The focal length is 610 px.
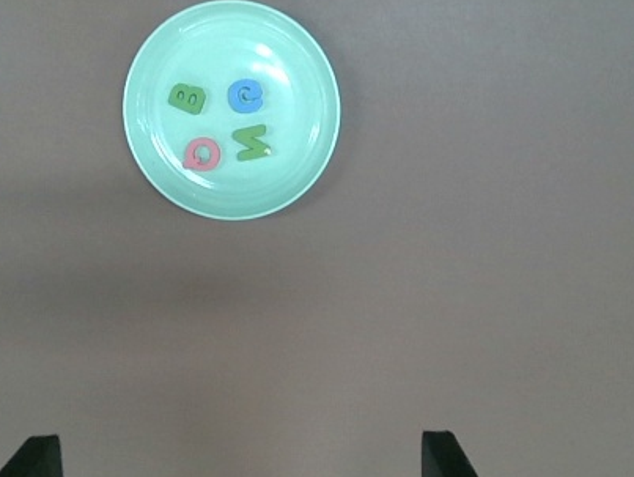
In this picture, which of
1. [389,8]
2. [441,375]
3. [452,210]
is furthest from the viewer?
[441,375]

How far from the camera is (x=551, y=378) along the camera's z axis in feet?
2.112

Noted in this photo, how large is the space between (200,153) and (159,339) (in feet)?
0.649

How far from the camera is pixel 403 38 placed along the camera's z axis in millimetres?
561

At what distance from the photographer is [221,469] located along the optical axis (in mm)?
658

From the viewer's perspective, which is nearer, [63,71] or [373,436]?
[63,71]

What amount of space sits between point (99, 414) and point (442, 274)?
388mm

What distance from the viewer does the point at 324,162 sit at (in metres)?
0.561

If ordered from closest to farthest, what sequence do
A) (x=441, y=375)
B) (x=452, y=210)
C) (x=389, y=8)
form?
1. (x=389, y=8)
2. (x=452, y=210)
3. (x=441, y=375)

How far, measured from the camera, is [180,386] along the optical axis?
635 mm

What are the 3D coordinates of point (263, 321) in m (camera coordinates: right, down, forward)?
(-0.055, 0.085, 0.621)

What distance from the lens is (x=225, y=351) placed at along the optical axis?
2.059ft

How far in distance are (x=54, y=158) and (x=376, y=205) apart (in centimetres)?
31.8

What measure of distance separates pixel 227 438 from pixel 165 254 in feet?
0.690

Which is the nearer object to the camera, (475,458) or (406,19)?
(406,19)

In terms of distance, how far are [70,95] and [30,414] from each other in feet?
1.122

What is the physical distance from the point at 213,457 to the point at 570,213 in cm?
44.5

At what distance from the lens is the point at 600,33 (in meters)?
0.565

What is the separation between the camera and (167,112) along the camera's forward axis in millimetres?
567

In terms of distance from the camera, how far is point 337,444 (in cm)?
65.5

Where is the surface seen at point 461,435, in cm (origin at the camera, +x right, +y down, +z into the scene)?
(15.2, 20.7, 65.6)

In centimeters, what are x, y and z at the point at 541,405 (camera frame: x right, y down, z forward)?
(23.3, 17.3, 65.1)
